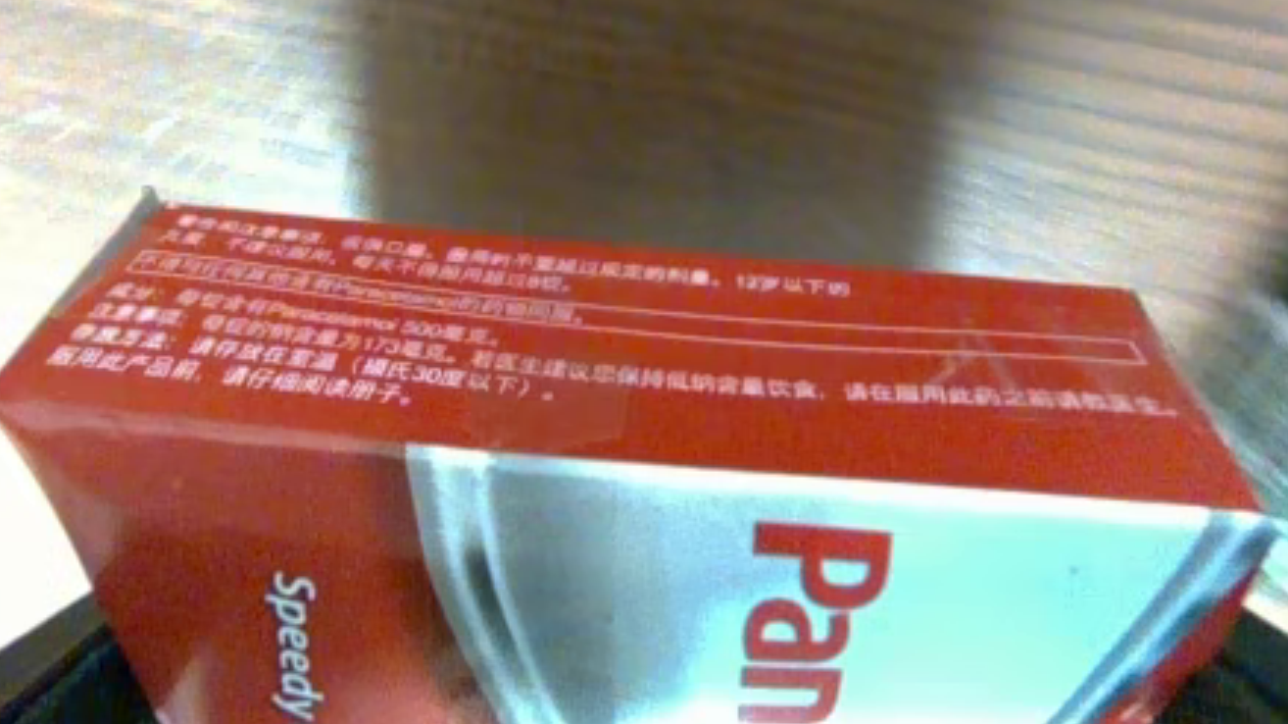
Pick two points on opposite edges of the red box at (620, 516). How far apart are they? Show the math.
Actual size ≈ 7.6 cm
Edge pixels: (27, 458), (1248, 578)
Size in the image = √((1248 − 27)² + (578 − 458)²) = 1227 px
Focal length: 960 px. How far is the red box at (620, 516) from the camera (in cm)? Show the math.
Depth = focal length × actual size ÷ size in the image = 960 × 7.6 ÷ 1227 = 5.9 cm
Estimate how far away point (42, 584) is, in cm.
17.2
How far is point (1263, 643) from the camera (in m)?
0.065
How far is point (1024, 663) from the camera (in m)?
0.063
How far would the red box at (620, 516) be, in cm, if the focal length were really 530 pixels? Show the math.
Depth = focal length × actual size ÷ size in the image = 530 × 7.6 ÷ 1227 = 3.3 cm
